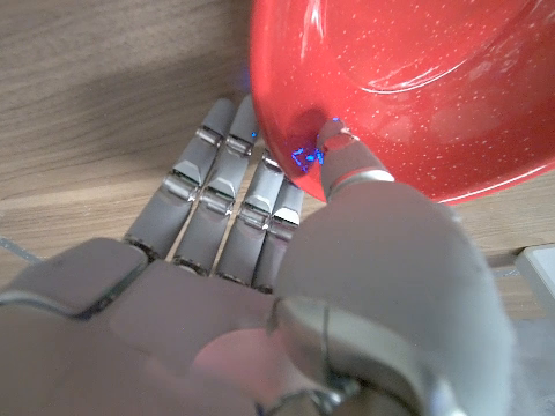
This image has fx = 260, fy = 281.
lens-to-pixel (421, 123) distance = 0.158 meters.
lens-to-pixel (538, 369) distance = 0.542 meters.
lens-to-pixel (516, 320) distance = 0.588 meters.
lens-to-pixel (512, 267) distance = 0.379 meters.
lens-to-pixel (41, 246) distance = 0.246 meters.
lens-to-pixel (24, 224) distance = 0.216 meters.
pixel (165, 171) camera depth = 0.187 meters.
